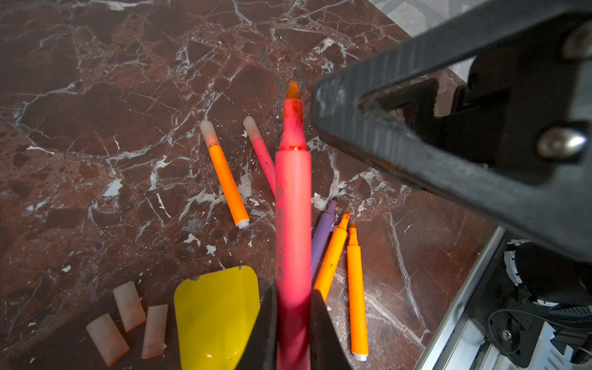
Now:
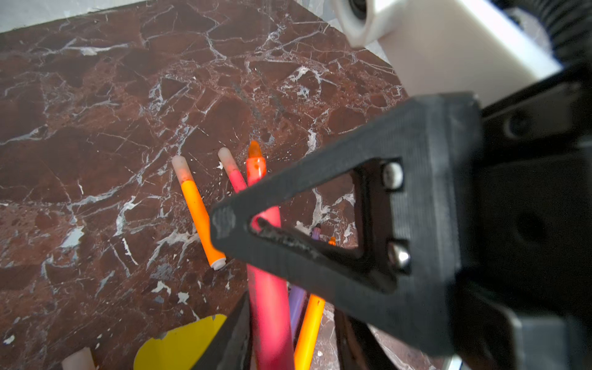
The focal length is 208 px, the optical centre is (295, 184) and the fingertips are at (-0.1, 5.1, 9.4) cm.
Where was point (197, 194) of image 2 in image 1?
[224, 159]
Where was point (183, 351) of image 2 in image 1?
[213, 292]
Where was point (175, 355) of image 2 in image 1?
[206, 295]
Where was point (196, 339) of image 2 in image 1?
[224, 284]
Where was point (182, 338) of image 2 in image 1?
[212, 282]
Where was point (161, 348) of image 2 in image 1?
[195, 288]
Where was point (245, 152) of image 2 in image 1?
[269, 123]
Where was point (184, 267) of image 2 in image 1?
[211, 223]
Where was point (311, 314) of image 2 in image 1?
[324, 274]
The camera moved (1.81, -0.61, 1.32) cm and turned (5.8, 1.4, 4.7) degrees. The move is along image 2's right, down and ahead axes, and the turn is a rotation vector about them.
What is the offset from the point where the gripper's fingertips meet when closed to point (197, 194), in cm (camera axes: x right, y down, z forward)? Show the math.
Same point in image 1: (224, 159)
Lens distortion: small
Without the rotation = (224, 159) rotated by (-5.8, -1.4, -4.7) degrees = (218, 186)
Disparity in x = 218 - 197 = 21 px
Pixels from centre = 218 - 295 = -77 px
Depth = (focal length · move right - pixels from centre · move ahead) / disparity = (208 · 1.81 - (-77) · 1.32) / 21 = (376.48 - (-101.64)) / 21 = 478.12 / 21 = 22.8 cm
Right of the camera = (x - centre x) · depth / focal length = (197 - 295) · 22.8 / 208 = -10.7 cm
Down from the camera = (y - centre y) · depth / focal length = (194 - 184) · 22.8 / 208 = 1.1 cm
Offset = (right, down, depth) - fingertips = (-10.7, 1.1, 22.8) - (-0.1, 5.1, 9.4) = (-10.6, -4.0, 13.4) cm
Between the fingers? no
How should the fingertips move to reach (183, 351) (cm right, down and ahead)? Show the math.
Same point in image 1: (213, 292)
Lens distortion: small
Without the rotation = (213, 292) rotated by (-5.8, -1.4, -4.7) degrees = (212, 329)
Disparity in x = 212 - 183 = 29 px
Pixels from centre = 212 - 295 = -83 px
Depth = (focal length · move right - pixels from centre · move ahead) / disparity = (208 · 1.81 - (-83) · 1.32) / 29 = (376.48 - (-109.56)) / 29 = 486.04 / 29 = 16.8 cm
Right of the camera ≈ -9.0 cm
Down from the camera ≈ 12.6 cm
Offset = (right, down, depth) - fingertips = (-9.0, 12.6, 16.8) - (-0.1, 5.1, 9.4) = (-8.9, 7.5, 7.4) cm
Between the fingers? no
